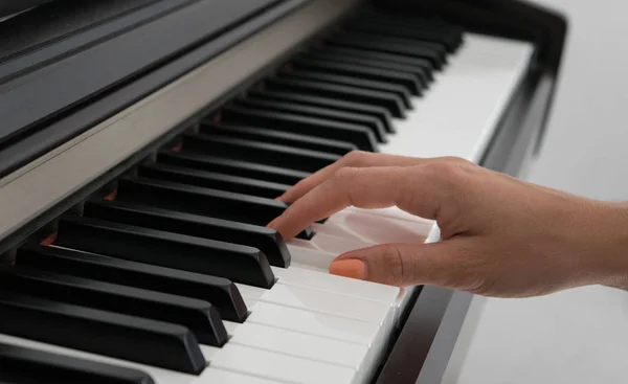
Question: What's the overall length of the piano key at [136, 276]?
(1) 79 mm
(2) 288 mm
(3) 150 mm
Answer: 1

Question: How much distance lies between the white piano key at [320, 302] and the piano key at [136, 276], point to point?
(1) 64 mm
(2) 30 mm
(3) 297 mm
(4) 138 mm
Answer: 1

